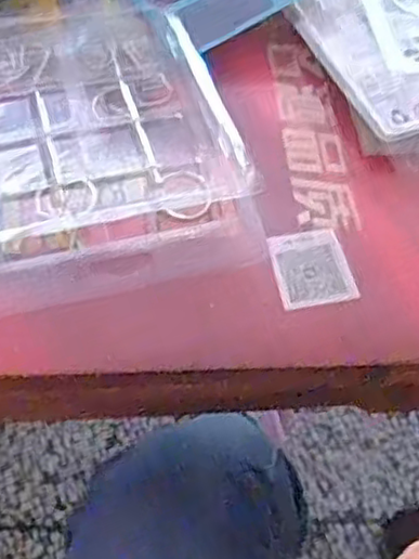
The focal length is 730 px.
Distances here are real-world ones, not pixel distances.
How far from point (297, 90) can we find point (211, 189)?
0.097 metres

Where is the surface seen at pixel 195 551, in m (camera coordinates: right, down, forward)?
(-0.020, 0.365, 0.995)

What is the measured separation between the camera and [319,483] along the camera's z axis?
1024 millimetres

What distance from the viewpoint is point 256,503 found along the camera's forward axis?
1013mm

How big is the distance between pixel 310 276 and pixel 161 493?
75.0 cm

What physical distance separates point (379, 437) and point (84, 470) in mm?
417

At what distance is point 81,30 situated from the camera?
399 mm

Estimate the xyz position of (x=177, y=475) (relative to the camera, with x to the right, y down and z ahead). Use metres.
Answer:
(-0.046, 0.271, 1.025)

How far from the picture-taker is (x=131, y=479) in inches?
40.09

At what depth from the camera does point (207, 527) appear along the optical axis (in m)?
1.004

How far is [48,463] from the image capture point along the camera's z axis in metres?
1.008

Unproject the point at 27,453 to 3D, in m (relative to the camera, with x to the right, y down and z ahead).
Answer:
(-0.251, 0.239, 1.010)

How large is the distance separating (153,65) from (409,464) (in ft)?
2.676

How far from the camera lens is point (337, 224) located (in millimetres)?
355

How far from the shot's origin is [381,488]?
1.027 m

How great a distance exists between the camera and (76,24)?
40.7 centimetres
